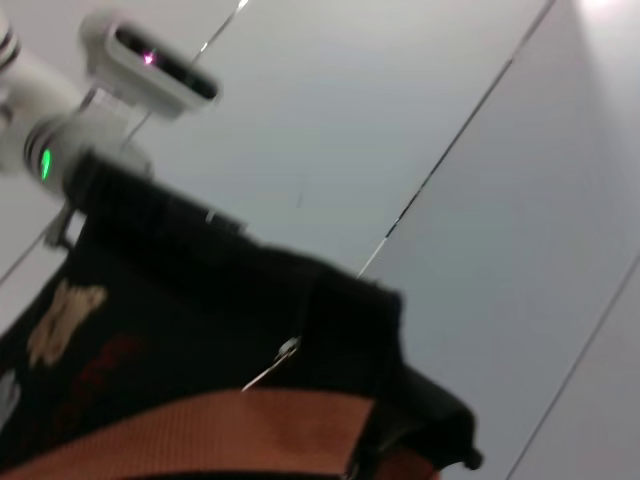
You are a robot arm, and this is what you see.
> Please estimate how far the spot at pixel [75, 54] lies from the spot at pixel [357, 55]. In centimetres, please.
36.2 cm
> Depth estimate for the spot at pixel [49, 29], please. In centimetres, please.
73.3 cm
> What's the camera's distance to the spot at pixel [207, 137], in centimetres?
80.9 cm
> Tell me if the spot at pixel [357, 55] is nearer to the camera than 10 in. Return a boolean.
False
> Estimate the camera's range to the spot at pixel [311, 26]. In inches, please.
32.9 in
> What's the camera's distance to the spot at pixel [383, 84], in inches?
32.8 in
